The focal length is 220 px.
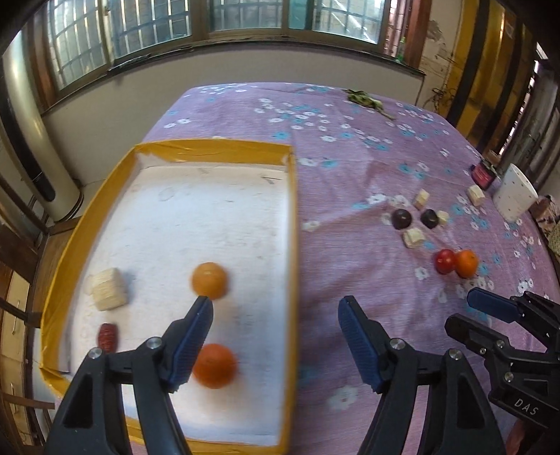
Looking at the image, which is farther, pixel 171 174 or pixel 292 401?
pixel 171 174

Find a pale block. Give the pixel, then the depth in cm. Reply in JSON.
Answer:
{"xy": [109, 290], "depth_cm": 14.1}

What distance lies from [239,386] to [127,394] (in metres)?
0.104

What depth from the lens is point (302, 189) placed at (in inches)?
10.80

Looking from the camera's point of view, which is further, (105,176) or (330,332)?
(105,176)

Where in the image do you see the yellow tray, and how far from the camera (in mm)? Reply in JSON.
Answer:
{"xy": [294, 223], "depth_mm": 191}

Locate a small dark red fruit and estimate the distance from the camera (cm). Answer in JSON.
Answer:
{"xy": [107, 337], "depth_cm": 12.9}

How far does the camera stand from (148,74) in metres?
0.877

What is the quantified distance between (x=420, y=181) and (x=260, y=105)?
35.1 cm

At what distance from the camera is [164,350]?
0.065 metres

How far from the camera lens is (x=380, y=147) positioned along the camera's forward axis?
361 mm

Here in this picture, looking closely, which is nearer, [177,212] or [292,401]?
[292,401]

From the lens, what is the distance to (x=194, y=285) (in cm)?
16.7

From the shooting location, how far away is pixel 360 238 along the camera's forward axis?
0.760 feet

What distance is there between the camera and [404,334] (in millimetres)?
166

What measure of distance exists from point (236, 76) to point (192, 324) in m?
1.307

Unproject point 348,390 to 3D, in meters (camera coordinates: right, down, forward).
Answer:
(0.058, 0.133, 0.137)

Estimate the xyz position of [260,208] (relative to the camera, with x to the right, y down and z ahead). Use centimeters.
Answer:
(-2.2, -2.1, 24.8)

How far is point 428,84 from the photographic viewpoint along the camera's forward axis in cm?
99.6

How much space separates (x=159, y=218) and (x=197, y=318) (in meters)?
0.179
